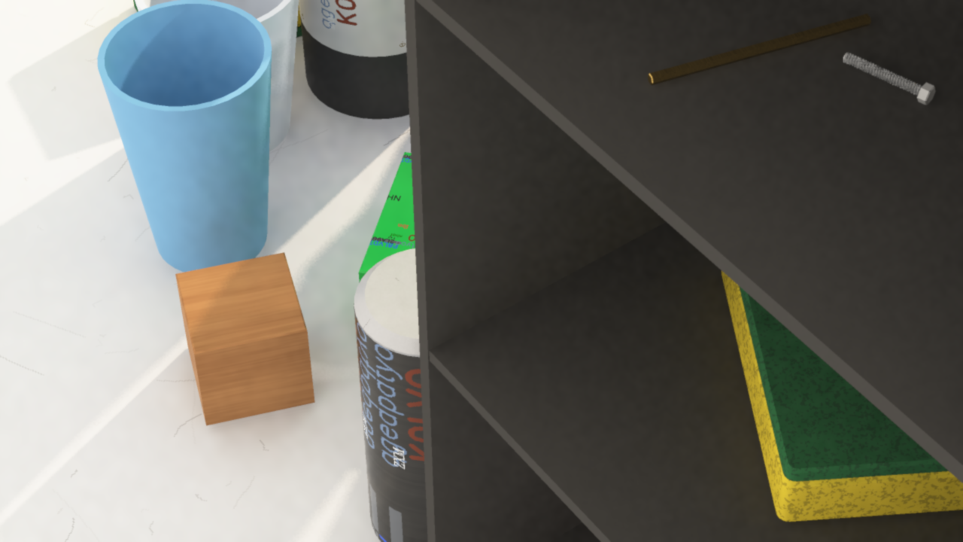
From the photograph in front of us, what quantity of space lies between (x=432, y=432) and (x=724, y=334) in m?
0.108

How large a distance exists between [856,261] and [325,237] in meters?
0.470

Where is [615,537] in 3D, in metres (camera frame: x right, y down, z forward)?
(0.041, 0.081, 0.595)

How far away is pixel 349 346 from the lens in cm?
85.9

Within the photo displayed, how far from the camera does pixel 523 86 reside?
51.2 centimetres

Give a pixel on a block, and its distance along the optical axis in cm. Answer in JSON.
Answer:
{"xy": [246, 338], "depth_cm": 79.9}

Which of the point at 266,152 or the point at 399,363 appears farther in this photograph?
the point at 266,152

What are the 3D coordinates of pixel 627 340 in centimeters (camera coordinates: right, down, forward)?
(4.9, 2.3, 65.0)

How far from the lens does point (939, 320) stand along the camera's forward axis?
45.1cm

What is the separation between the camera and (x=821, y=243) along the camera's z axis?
469 mm

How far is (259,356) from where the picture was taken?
2.644 ft

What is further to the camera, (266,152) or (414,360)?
(266,152)

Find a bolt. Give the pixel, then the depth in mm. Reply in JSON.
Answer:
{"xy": [892, 78], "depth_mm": 506}

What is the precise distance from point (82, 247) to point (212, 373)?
13.3 centimetres

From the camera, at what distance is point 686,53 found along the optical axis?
518 millimetres

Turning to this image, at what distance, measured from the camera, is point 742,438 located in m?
0.621

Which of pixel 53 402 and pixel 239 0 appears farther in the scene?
pixel 239 0

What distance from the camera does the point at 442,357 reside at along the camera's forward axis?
0.646m

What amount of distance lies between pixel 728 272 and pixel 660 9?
0.315 ft
